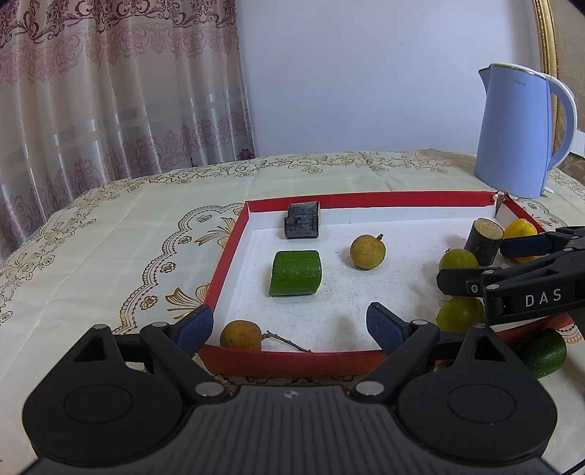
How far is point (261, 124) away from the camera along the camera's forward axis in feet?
3.98

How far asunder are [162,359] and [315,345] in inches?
4.63

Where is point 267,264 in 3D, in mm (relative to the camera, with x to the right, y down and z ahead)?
(-21, 20, 248)

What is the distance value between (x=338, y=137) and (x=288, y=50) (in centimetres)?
45.5

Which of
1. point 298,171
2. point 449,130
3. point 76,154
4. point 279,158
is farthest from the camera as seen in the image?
point 449,130

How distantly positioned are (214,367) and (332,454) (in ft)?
0.42

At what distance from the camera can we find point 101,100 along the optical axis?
0.62 meters

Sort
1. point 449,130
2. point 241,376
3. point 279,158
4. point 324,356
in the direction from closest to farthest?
point 324,356, point 241,376, point 279,158, point 449,130

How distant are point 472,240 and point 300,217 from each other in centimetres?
16.8

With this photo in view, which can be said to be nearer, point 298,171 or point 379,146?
point 298,171

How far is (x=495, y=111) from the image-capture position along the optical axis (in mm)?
333

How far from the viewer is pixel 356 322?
0.18 m

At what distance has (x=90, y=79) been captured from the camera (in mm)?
537

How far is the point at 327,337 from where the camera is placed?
0.17m

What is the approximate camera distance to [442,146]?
958 mm

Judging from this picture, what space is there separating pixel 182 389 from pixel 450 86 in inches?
46.25

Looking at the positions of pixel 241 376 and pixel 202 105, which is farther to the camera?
pixel 202 105

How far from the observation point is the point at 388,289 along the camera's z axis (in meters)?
0.21

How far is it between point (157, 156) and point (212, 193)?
591 mm

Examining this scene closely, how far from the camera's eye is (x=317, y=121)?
110.8 centimetres

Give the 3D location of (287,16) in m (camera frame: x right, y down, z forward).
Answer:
(-0.016, -0.963, 0.873)

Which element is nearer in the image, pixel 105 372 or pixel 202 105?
pixel 105 372

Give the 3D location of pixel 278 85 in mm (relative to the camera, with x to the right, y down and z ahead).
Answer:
(-56, -698, 1076)
